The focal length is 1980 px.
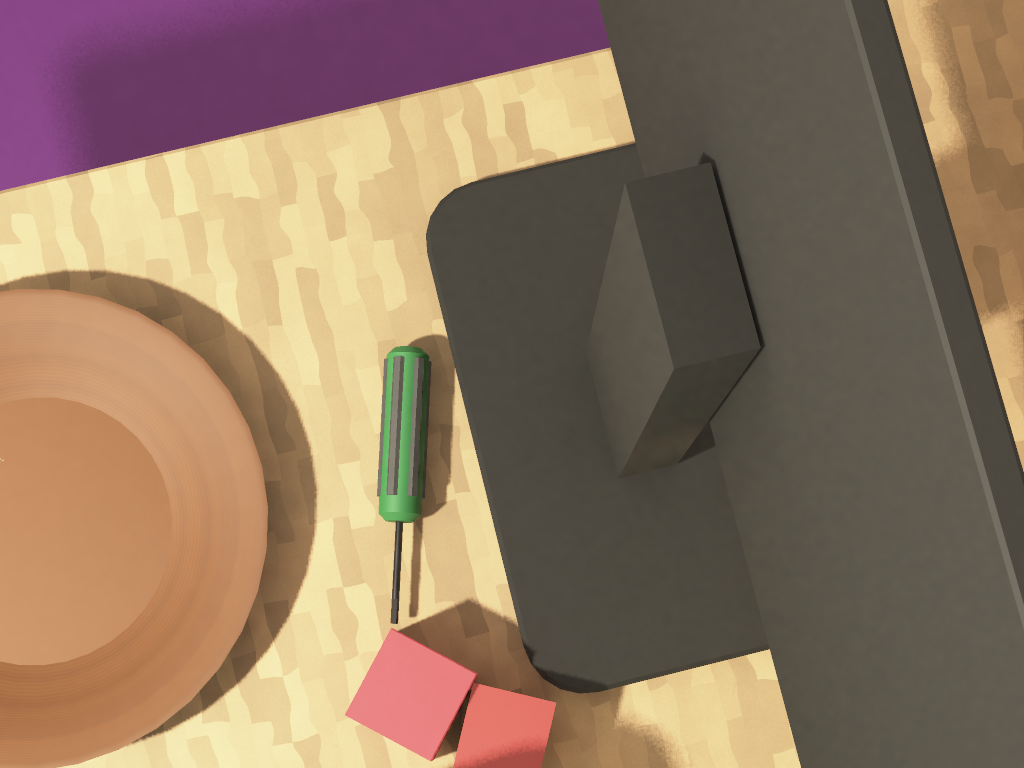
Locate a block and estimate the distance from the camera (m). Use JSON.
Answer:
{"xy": [504, 730], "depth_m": 0.779}

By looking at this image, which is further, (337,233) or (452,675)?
(337,233)

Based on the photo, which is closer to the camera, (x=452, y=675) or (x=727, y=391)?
(x=727, y=391)

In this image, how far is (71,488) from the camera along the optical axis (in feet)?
2.700

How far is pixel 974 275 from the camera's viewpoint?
84.3 centimetres

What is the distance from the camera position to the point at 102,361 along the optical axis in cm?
82.3

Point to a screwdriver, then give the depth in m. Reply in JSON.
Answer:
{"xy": [403, 446], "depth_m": 0.812}

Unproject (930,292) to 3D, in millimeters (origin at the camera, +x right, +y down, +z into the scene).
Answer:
(78, -17, 368)

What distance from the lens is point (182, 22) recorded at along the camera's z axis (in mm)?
1680

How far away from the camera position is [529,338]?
828mm

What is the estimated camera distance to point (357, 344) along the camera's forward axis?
2.747 ft

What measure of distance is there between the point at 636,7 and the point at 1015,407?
0.291 metres

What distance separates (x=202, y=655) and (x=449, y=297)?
0.179 m

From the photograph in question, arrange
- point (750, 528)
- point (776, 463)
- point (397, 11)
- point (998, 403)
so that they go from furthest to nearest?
1. point (397, 11)
2. point (750, 528)
3. point (776, 463)
4. point (998, 403)

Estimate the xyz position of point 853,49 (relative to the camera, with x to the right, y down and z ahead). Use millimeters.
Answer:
(65, -64, 380)

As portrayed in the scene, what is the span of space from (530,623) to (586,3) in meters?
0.973

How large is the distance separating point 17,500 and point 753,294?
39.0 centimetres

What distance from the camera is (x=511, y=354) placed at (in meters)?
0.827

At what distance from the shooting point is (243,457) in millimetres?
807
